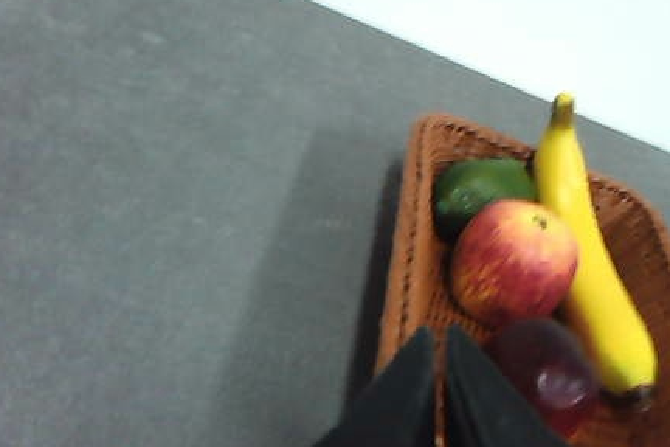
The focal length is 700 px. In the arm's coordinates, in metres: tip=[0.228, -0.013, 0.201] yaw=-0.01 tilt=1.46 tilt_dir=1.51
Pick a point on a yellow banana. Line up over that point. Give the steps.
Yellow banana: pixel (591, 264)
Where the gripper would land: below the picture
Offset right in the picture ≈ 0.151 m
Offset up in the picture ≈ 0.268 m
Picture right, in the arm's axes = (cos(yaw), sin(yaw)) = (cos(-0.01), sin(-0.01)) = (1.000, -0.010)
Picture up, in the arm's axes = (-sin(yaw), cos(yaw)) = (0.010, 1.000)
Move = offset right * picture right + offset up * picture up = 0.151 * (1.000, -0.010) + 0.268 * (0.010, 1.000) = (0.154, 0.266) m
New position = tip + move = (0.228, -0.013) + (0.154, 0.266) = (0.382, 0.253) m
Length of the move = sqrt(0.154^2 + 0.266^2) = 0.307 m
Already lined up (within 0.02 m)? 0.307 >= 0.02, so no
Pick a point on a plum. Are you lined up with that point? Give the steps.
Plum: pixel (545, 374)
Where the gripper would land: below the picture
Offset right in the picture ≈ 0.098 m
Offset up in the picture ≈ 0.145 m
Picture right, in the arm's axes = (cos(yaw), sin(yaw)) = (cos(-0.01), sin(-0.01)) = (1.000, -0.010)
Picture up, in the arm's axes = (-sin(yaw), cos(yaw)) = (0.010, 1.000)
Move = offset right * picture right + offset up * picture up = 0.098 * (1.000, -0.010) + 0.145 * (0.010, 1.000) = (0.099, 0.144) m
New position = tip + move = (0.228, -0.013) + (0.099, 0.144) = (0.327, 0.131) m
Length of the move = sqrt(0.099^2 + 0.144^2) = 0.175 m
Lined up (within 0.02 m)? 0.175 >= 0.02, so no
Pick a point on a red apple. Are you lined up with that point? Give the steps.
Red apple: pixel (512, 258)
Where the gripper would land: below the picture
Offset right in the picture ≈ 0.087 m
Offset up in the picture ≈ 0.222 m
Picture right, in the arm's axes = (cos(yaw), sin(yaw)) = (cos(-0.01), sin(-0.01)) = (1.000, -0.010)
Picture up, in the arm's axes = (-sin(yaw), cos(yaw)) = (0.010, 1.000)
Move = offset right * picture right + offset up * picture up = 0.087 * (1.000, -0.010) + 0.222 * (0.010, 1.000) = (0.089, 0.221) m
New position = tip + move = (0.228, -0.013) + (0.089, 0.221) = (0.317, 0.208) m
Length of the move = sqrt(0.089^2 + 0.221^2) = 0.238 m
Lined up (within 0.02 m)? 0.238 >= 0.02, so no
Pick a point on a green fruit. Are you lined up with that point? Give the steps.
Green fruit: pixel (478, 191)
Where the gripper would land: below the picture
Offset right in the picture ≈ 0.072 m
Offset up in the picture ≈ 0.295 m
Picture right, in the arm's axes = (cos(yaw), sin(yaw)) = (cos(-0.01), sin(-0.01)) = (1.000, -0.010)
Picture up, in the arm's axes = (-sin(yaw), cos(yaw)) = (0.010, 1.000)
Move = offset right * picture right + offset up * picture up = 0.072 * (1.000, -0.010) + 0.295 * (0.010, 1.000) = (0.075, 0.294) m
New position = tip + move = (0.228, -0.013) + (0.075, 0.294) = (0.303, 0.281) m
Length of the move = sqrt(0.075^2 + 0.294^2) = 0.303 m
Lined up (within 0.02 m)? 0.303 >= 0.02, so no
